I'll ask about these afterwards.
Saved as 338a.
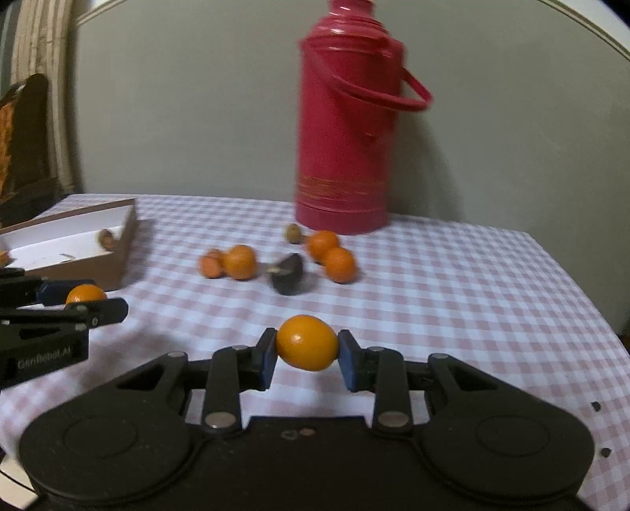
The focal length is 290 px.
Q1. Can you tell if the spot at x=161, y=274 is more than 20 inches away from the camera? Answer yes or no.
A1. no

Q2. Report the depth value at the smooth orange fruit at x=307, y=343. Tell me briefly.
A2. Looks like 5.1 inches.

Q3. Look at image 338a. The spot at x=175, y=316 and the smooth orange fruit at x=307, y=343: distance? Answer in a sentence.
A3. They're about 7.1 inches apart.

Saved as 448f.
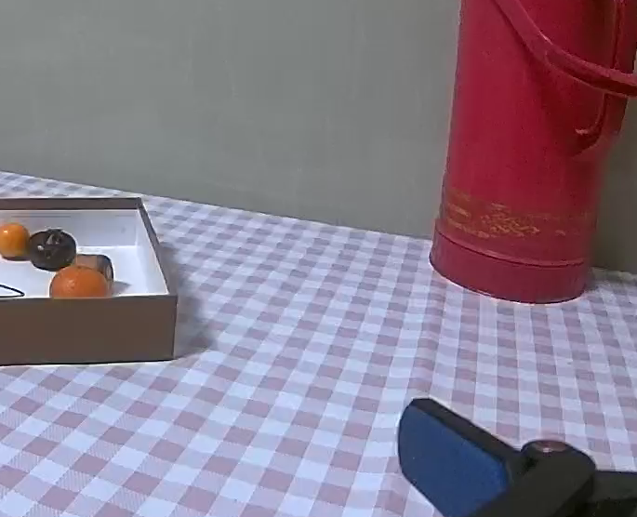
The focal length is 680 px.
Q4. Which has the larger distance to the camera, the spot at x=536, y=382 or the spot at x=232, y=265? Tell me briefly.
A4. the spot at x=232, y=265

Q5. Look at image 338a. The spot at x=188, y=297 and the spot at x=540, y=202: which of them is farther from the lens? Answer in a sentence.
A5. I think the spot at x=540, y=202.

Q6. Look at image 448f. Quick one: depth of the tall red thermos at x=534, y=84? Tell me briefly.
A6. Depth: 20.6 inches.

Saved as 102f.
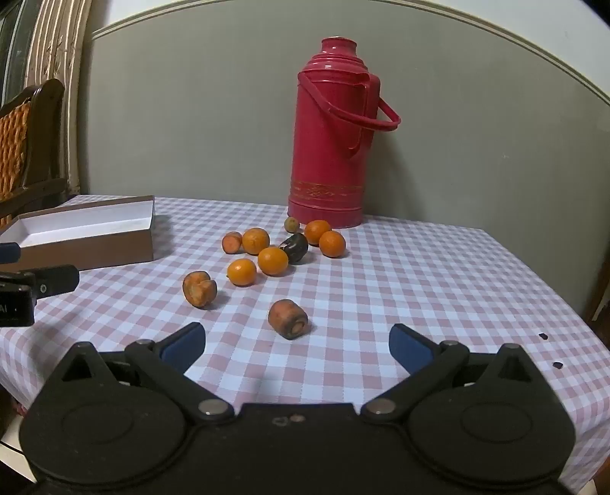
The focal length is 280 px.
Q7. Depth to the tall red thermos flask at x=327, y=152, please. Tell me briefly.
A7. 18.2 inches, roughly.

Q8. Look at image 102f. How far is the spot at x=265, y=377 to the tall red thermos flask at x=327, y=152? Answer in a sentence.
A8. That's roughly 15.2 inches.

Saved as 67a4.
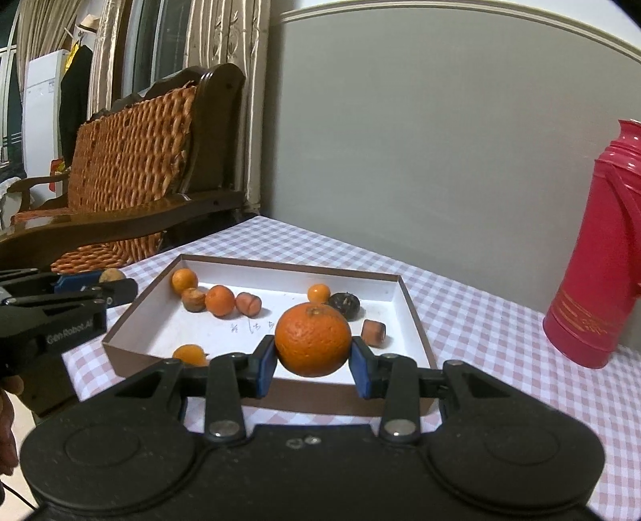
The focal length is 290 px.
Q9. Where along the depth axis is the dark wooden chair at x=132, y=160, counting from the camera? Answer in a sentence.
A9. The camera is 30.3 inches from the dark wooden chair at x=132, y=160.

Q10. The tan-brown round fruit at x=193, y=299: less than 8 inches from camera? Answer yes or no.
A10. no

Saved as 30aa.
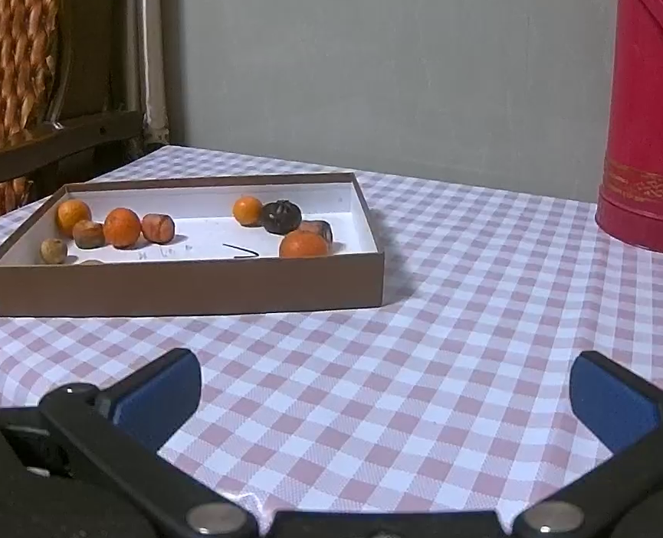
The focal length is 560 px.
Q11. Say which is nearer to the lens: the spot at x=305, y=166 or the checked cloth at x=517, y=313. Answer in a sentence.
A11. The closer one is the checked cloth at x=517, y=313.

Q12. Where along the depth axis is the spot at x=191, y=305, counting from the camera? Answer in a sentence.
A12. It's roughly 16.9 inches from the lens.

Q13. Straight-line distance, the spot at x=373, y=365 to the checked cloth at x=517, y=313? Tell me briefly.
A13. ~5.0 inches

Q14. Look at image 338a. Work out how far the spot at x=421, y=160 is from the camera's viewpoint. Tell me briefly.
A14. About 19.1 inches.

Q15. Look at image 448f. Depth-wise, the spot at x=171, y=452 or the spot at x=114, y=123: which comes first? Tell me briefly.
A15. Closer: the spot at x=171, y=452

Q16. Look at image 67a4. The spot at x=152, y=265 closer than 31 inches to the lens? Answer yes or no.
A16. yes

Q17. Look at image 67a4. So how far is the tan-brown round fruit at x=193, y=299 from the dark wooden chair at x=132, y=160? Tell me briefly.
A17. Approximately 27.5 inches.

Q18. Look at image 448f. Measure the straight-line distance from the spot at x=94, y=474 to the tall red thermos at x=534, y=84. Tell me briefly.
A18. Roughly 16.8 inches in a straight line.

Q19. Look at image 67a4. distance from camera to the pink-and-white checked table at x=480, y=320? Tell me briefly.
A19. 15.8 inches, roughly.

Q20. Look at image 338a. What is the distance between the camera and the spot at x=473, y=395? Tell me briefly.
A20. About 2.4 inches from the camera.

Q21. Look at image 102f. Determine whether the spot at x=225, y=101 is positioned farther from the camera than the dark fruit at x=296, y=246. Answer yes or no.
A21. yes

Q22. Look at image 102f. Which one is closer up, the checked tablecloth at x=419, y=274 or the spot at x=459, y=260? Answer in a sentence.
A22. That would be the checked tablecloth at x=419, y=274.

